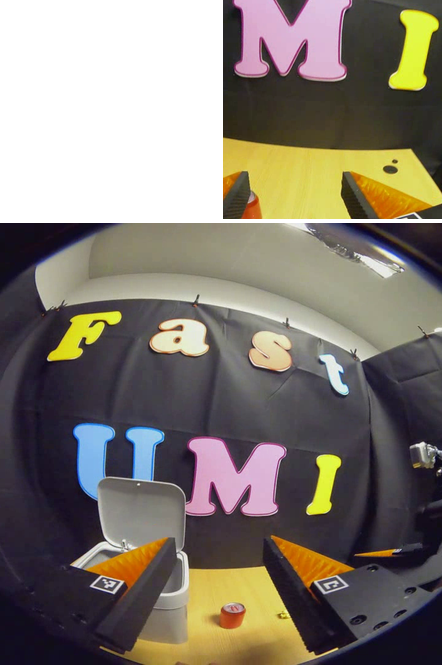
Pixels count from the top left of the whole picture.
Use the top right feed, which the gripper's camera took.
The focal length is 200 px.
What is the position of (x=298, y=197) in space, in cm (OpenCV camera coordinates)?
(-8.0, 28.0, 48.4)

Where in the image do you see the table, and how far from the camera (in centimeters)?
(292, 171), 59.6 centimeters

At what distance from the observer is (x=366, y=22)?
56.0 centimetres

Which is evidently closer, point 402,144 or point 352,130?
point 352,130

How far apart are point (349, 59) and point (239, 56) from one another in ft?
1.165

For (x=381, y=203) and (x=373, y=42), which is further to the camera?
(x=373, y=42)

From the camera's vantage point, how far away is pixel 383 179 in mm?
612

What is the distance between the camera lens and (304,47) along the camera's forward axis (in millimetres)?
562

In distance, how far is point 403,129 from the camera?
0.780m

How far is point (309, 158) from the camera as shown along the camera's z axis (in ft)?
2.256

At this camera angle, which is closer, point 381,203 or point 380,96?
point 381,203

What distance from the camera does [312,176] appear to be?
1.935 ft

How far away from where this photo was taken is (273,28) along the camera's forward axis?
0.514m

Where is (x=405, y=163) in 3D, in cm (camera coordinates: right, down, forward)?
(30.4, 24.5, 72.1)

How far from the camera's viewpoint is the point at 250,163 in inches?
23.23

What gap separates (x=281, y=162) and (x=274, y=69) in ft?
1.172

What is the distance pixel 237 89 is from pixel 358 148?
0.537 m

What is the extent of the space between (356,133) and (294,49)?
0.423 meters
